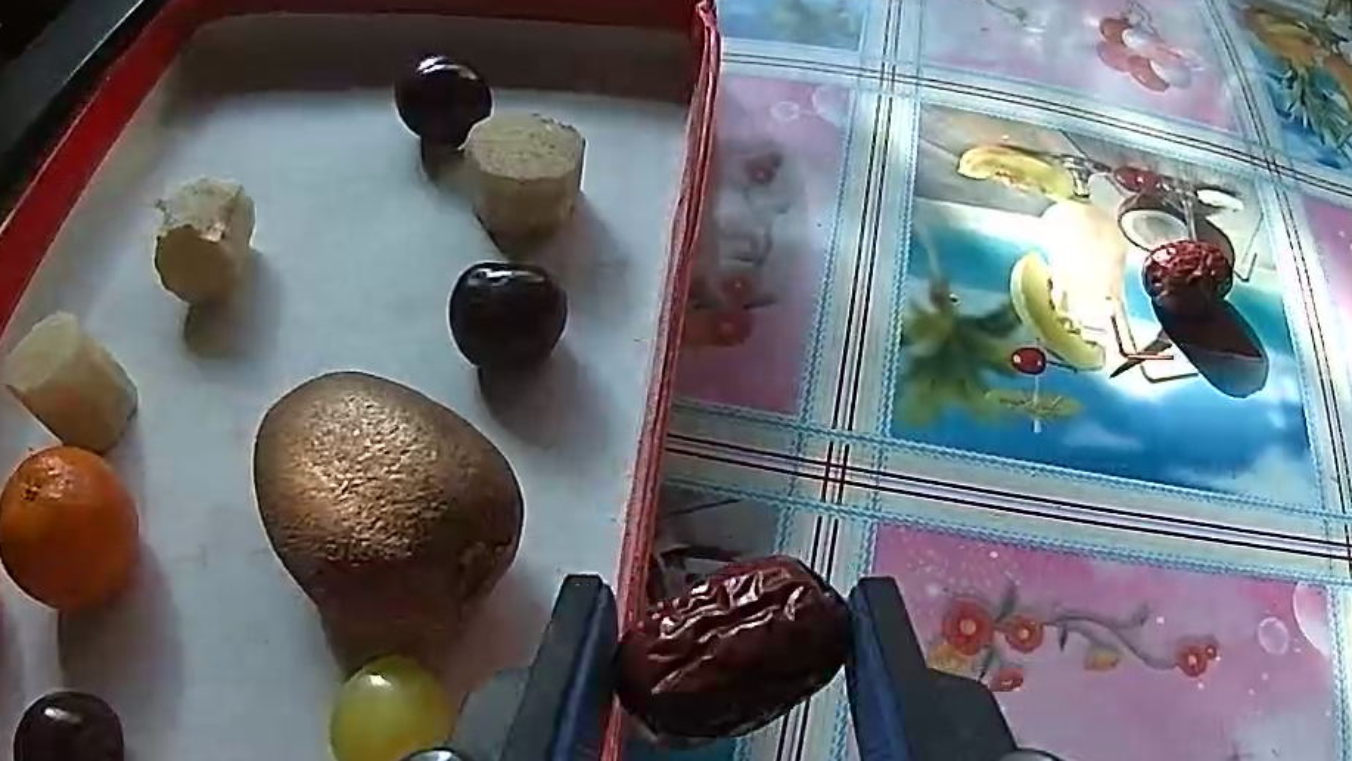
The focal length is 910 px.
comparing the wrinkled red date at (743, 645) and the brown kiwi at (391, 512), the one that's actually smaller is the wrinkled red date.
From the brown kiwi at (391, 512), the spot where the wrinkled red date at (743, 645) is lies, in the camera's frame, 2.4 inches right, 0.3 inches down and 1.7 inches back.
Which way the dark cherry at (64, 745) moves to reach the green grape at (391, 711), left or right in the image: right.
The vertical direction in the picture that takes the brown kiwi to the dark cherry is down.
